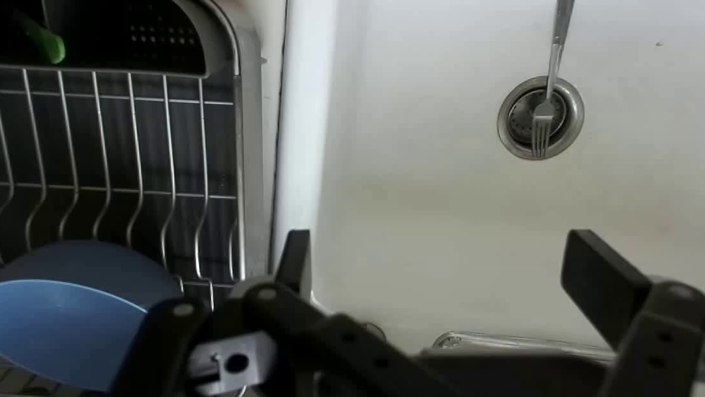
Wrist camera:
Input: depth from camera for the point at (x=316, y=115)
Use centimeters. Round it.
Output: 44
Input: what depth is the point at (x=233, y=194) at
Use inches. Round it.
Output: 17
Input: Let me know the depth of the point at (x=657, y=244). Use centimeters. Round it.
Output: 65
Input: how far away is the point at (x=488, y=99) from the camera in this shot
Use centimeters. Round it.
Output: 61
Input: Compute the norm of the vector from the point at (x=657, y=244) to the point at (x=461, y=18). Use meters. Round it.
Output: 0.41
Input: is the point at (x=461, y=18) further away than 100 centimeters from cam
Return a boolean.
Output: False
